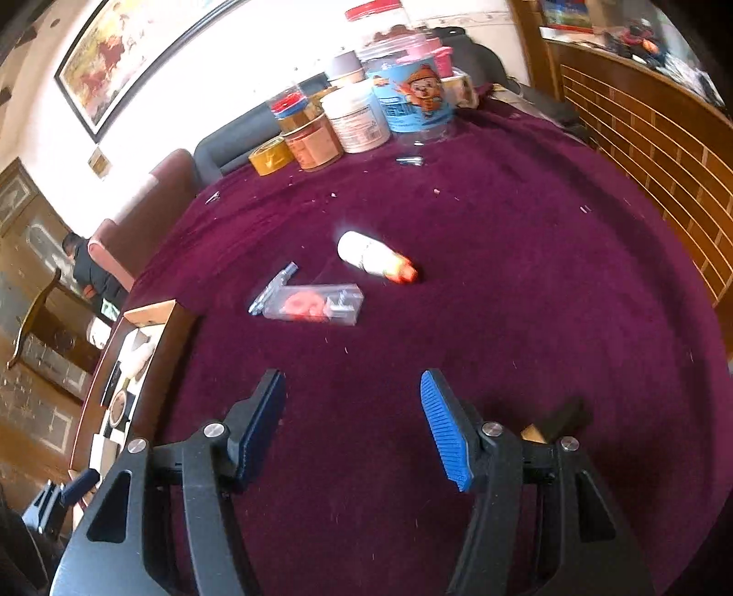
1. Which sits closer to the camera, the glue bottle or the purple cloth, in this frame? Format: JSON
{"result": "purple cloth"}
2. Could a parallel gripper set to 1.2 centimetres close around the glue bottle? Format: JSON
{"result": false}
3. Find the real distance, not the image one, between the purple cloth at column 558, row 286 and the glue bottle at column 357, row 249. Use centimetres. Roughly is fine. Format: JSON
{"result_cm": 16}
